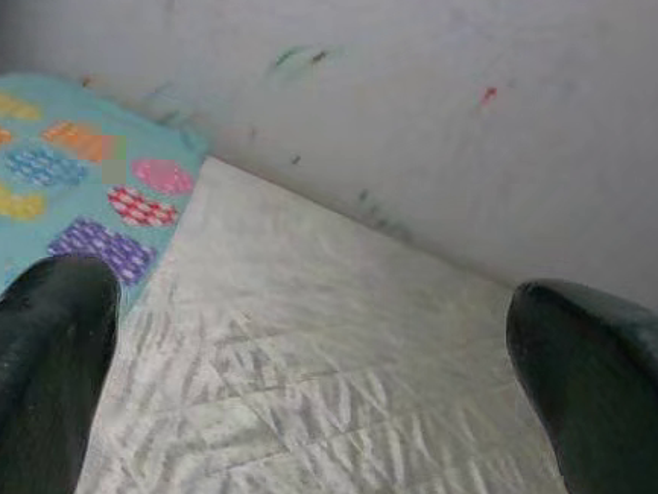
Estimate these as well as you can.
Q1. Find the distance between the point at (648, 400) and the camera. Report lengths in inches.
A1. It's about 2.8 in away.

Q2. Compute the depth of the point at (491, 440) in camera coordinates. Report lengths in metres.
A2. 0.893 m or so.

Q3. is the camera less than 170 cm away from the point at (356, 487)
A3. Yep.

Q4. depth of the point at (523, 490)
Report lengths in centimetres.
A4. It's roughly 82.2 cm from the lens.

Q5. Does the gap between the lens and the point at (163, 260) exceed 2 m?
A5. Nope.

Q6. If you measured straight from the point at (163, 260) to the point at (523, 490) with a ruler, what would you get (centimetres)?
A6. It's about 58.2 cm.

